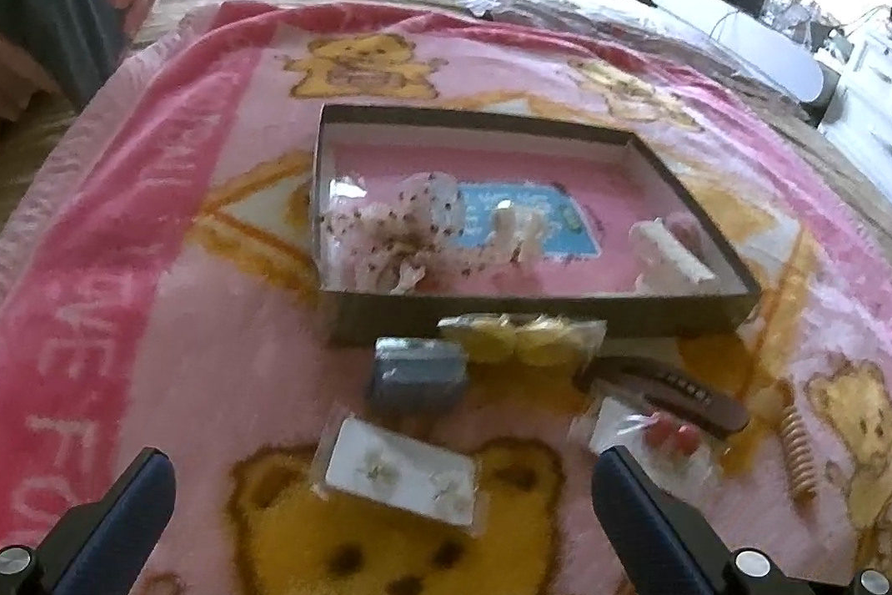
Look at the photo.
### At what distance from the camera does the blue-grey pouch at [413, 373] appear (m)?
0.230 m

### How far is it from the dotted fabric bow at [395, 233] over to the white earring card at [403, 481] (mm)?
153 mm

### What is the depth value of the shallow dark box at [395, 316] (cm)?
26.1 cm

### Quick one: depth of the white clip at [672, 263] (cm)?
29.7 cm

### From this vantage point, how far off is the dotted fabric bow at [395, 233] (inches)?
12.0 in

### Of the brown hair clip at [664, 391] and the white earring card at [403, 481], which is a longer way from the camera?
The brown hair clip

